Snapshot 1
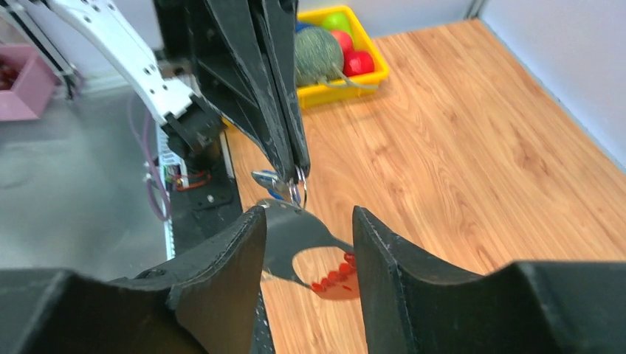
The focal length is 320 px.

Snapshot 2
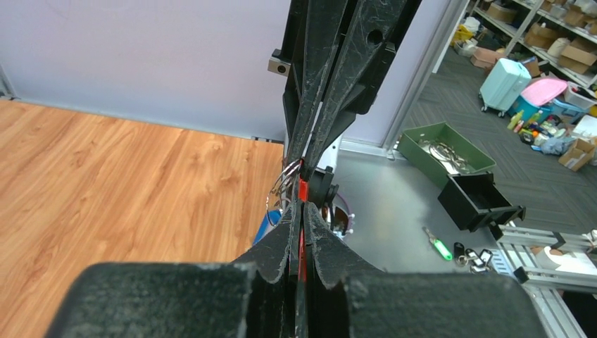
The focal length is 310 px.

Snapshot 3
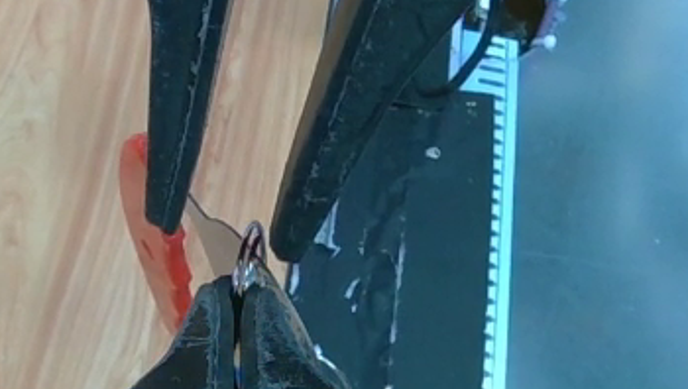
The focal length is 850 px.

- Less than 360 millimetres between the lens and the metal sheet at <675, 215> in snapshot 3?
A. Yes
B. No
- B
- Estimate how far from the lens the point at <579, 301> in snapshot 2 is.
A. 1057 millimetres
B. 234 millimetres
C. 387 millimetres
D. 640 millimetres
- D
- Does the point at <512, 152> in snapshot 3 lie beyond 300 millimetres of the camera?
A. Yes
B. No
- A
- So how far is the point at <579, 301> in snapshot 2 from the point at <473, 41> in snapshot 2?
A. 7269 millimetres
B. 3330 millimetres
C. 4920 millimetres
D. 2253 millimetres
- C
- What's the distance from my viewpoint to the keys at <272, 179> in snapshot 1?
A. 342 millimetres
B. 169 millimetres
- B
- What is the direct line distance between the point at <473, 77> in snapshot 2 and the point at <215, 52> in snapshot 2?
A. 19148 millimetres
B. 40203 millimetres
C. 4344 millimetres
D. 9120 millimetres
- C
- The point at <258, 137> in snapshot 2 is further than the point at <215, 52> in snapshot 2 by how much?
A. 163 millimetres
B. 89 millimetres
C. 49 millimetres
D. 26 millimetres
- A
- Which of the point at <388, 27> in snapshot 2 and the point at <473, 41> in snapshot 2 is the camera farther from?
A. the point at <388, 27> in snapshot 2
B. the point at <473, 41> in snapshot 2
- B
